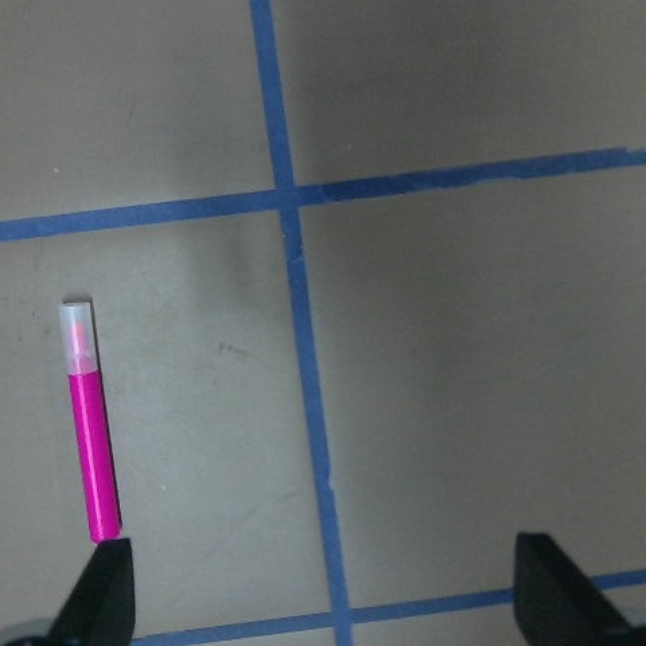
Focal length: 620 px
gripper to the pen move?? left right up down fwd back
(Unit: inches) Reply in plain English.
4.5 inches left, 1.7 inches up and 6.6 inches forward to reach the pen.

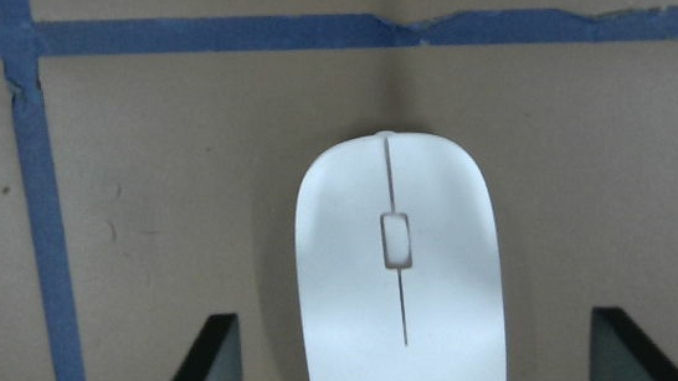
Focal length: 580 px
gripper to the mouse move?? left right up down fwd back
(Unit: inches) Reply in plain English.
0.1 inches left, 0.9 inches up and 0.1 inches forward to reach the mouse.

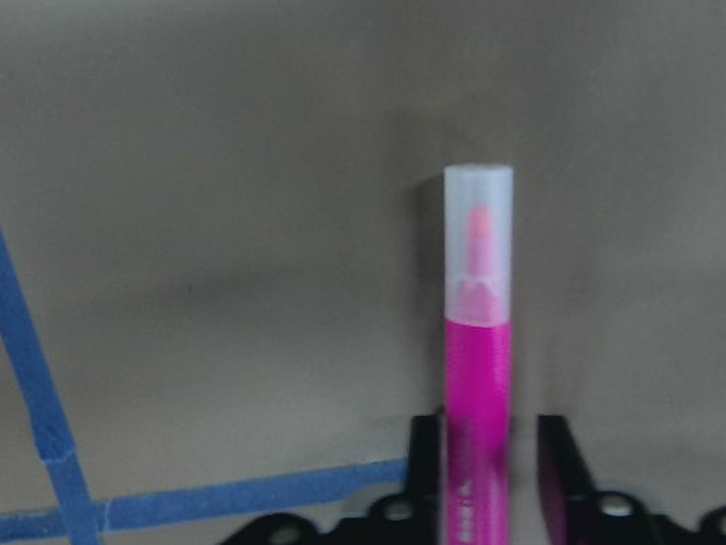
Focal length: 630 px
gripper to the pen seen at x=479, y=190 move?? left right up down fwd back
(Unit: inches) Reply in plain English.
0.1 inches left, 2.7 inches up and 0.6 inches back to reach the pen.

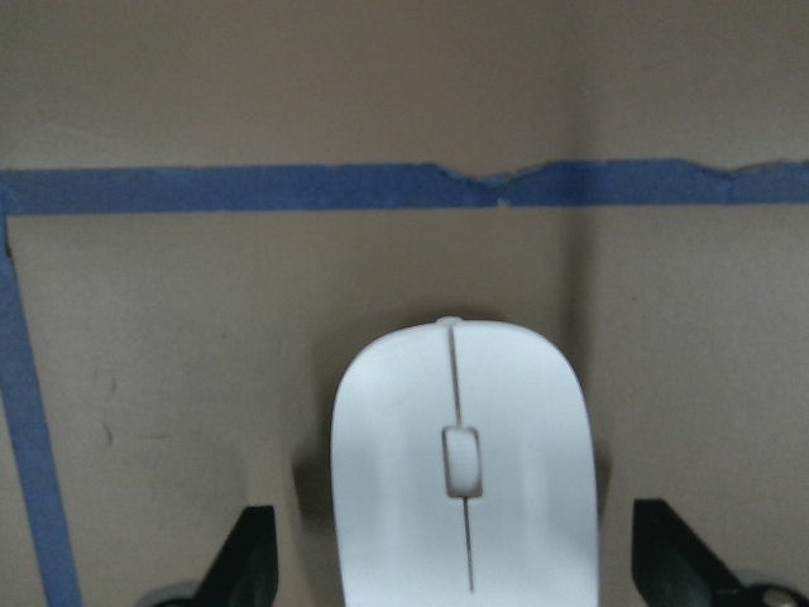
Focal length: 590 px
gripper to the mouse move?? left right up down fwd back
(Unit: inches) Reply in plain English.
0.0 inches right, 1.0 inches up and 1.2 inches back to reach the mouse.

